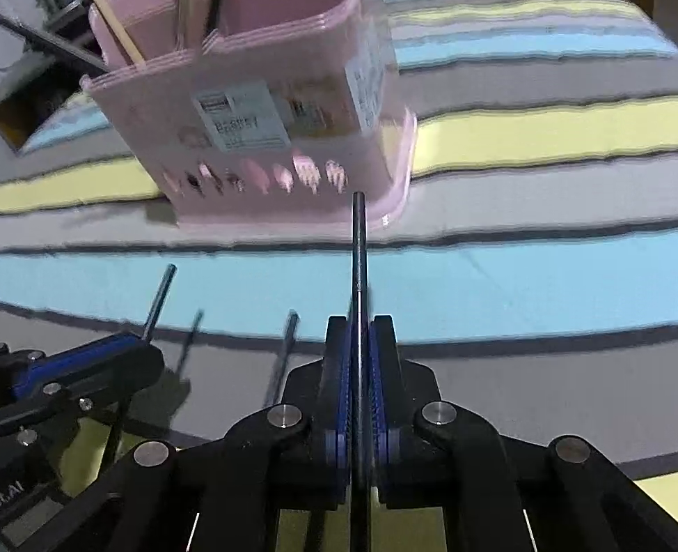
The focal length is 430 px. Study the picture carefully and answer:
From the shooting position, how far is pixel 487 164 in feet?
0.687

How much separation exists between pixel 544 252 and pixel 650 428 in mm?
88

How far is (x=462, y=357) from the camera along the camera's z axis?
0.518ft

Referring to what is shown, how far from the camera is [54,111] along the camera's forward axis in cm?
118.3

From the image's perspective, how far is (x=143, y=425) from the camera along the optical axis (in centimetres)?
18.0

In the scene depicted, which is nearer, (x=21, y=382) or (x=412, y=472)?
(x=412, y=472)

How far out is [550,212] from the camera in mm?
179

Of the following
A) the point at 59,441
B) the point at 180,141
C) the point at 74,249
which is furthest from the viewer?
the point at 74,249

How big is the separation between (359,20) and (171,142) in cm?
11.1

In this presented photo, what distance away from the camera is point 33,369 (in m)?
0.132

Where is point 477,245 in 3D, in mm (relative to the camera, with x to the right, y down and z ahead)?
(61, -13, 183)

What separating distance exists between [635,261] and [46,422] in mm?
227

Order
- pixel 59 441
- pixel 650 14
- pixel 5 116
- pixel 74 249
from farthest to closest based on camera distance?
1. pixel 650 14
2. pixel 5 116
3. pixel 74 249
4. pixel 59 441

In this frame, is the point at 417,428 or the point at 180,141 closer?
the point at 417,428

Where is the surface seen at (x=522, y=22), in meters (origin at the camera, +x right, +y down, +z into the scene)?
(0.153, -0.207, 0.287)

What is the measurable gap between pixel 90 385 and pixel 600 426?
7.09 inches

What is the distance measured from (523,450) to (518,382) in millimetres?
77

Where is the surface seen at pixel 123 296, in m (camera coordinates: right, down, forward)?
(-0.126, 0.015, 0.230)

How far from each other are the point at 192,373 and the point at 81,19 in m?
1.262

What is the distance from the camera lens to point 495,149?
0.699ft

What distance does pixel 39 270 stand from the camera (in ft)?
0.900

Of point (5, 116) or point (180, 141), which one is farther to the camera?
point (5, 116)

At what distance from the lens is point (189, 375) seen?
190 mm
